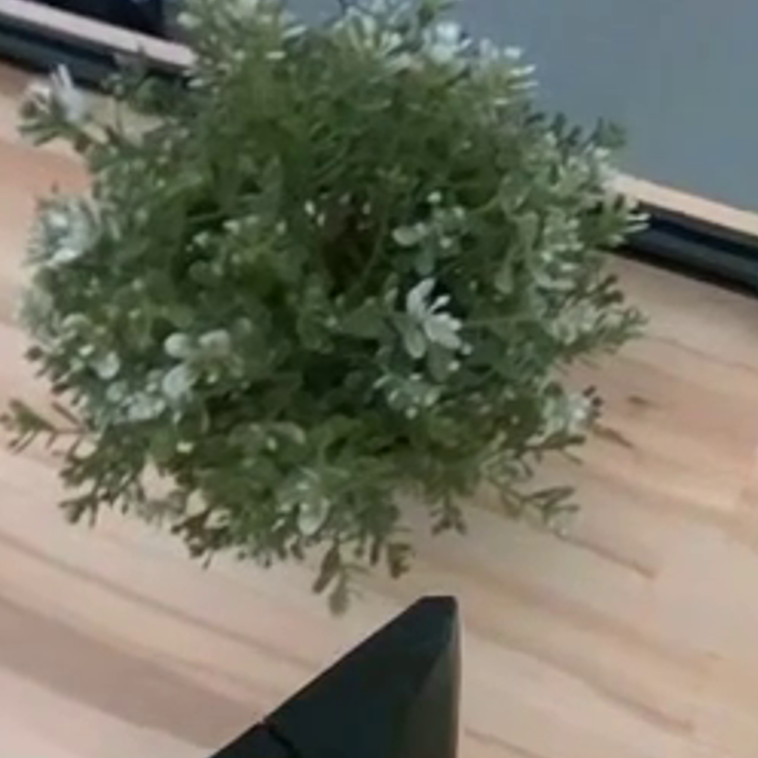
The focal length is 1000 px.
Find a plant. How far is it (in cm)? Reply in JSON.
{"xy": [325, 298], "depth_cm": 26.0}
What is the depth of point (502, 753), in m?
0.40
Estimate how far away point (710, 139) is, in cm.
143.9
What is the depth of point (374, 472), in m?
0.28
